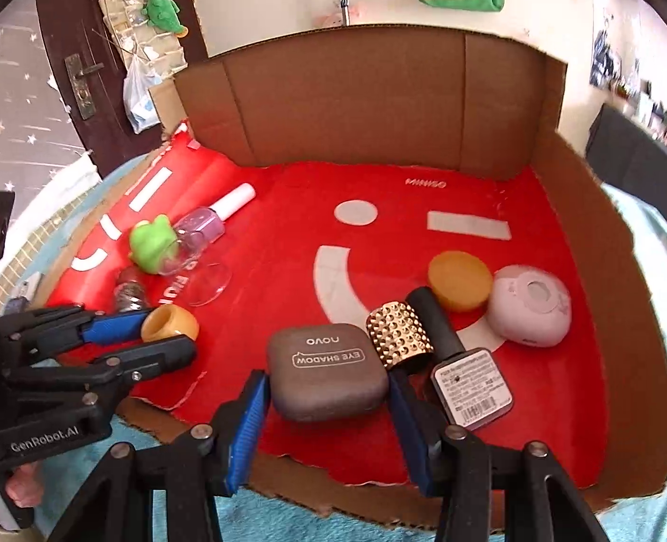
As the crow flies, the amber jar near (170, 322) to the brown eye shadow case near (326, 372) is 9.5 cm.
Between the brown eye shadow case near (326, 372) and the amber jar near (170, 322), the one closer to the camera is the brown eye shadow case.
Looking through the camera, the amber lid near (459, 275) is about 15.1 cm away.
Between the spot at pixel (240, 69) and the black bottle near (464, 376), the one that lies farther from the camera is the spot at pixel (240, 69).
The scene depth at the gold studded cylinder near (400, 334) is 12.6 cm.
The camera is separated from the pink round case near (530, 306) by 12.3 cm.
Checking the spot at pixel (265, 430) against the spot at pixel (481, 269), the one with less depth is the spot at pixel (265, 430).
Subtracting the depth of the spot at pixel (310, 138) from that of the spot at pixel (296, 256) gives -6.7 cm.
